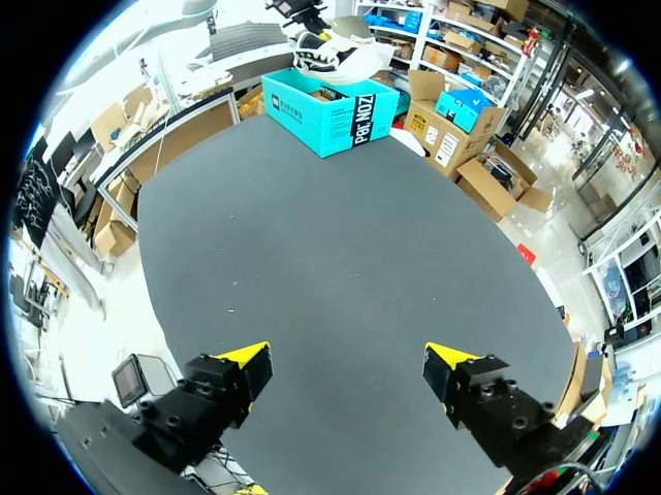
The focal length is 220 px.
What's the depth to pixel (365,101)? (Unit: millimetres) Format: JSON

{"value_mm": 365}

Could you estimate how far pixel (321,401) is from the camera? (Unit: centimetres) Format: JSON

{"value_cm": 25.6}

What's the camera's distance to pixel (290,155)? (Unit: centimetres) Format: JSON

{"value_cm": 45.6}

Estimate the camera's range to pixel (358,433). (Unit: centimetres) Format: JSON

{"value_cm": 23.7}

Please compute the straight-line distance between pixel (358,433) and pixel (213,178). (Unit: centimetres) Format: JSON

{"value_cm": 57.8}

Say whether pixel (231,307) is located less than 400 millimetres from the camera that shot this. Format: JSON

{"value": true}

